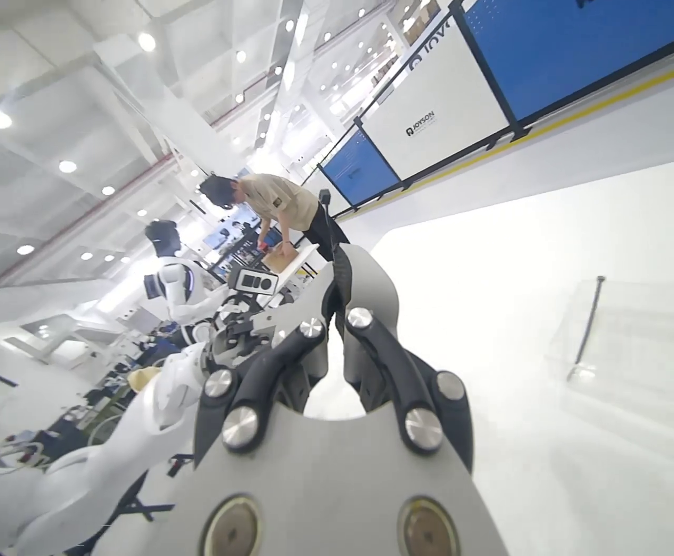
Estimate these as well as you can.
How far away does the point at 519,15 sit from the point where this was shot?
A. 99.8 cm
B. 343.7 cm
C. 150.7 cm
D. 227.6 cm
C
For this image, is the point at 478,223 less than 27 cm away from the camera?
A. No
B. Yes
A
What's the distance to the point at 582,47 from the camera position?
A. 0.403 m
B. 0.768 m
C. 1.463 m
C
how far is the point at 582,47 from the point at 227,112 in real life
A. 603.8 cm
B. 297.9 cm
A
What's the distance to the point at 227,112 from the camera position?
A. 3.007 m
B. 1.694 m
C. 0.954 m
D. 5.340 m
D
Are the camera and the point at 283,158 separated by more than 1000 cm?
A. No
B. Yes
A
